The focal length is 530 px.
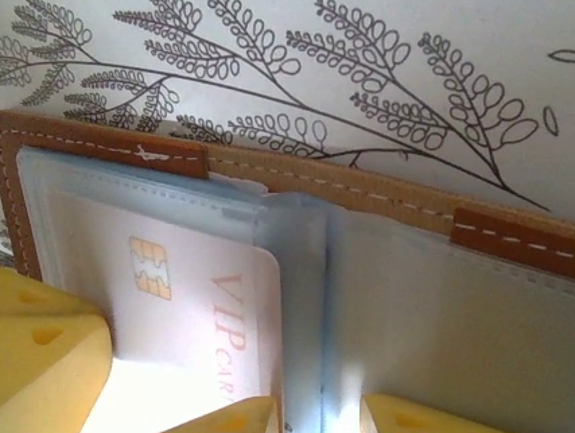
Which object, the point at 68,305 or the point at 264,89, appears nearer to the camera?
the point at 264,89

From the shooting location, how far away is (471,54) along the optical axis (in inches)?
2.63

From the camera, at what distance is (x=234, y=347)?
0.091 m

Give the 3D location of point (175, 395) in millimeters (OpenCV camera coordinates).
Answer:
(-22, 36, 106)

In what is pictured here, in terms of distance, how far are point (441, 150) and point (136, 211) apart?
53 millimetres

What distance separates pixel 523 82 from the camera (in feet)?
0.214

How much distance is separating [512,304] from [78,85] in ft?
0.283

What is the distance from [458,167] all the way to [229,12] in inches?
1.65

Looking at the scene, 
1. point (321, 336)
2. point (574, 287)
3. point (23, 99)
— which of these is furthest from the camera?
point (23, 99)

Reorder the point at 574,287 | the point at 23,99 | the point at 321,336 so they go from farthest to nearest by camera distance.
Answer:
the point at 23,99, the point at 321,336, the point at 574,287

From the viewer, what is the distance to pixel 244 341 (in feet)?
0.294

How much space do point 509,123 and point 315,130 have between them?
0.029m

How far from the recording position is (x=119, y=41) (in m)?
0.094

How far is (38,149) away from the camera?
0.355 ft

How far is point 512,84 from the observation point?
66mm

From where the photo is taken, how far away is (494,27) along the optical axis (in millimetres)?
64

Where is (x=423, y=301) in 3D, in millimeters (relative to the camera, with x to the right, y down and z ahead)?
(20, 13, 77)

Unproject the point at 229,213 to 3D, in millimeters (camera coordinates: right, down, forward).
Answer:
(-9, 0, 82)

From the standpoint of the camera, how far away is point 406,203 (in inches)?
2.95

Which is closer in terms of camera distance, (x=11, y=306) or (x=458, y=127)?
(x=458, y=127)

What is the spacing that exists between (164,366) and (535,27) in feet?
0.281

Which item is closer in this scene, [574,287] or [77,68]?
[574,287]
